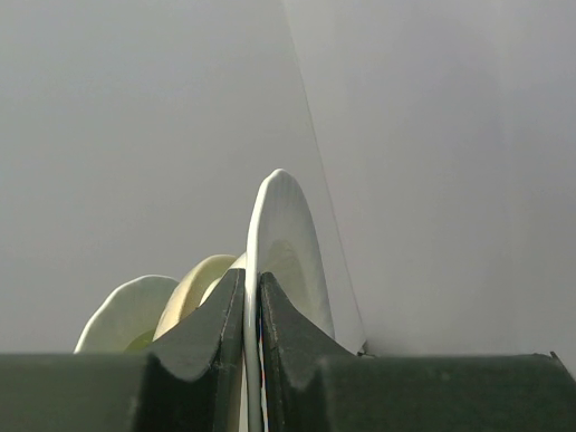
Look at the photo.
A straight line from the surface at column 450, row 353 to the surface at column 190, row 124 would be 48.7 cm long.
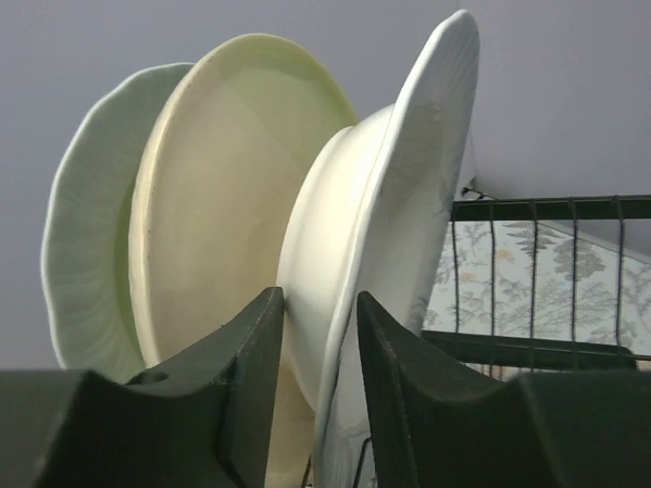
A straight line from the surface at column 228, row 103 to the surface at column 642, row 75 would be 43.7 cm long.
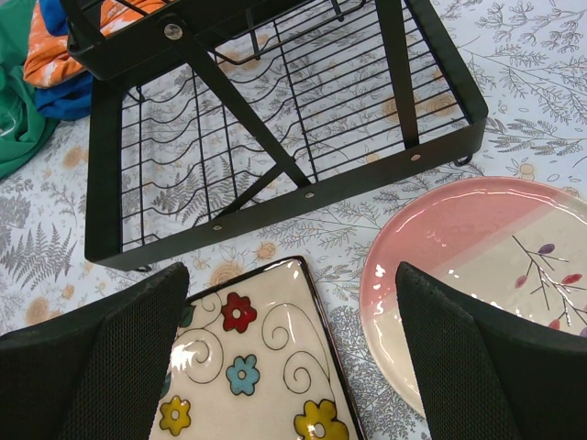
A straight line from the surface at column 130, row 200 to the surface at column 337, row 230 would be 29.3 cm long.
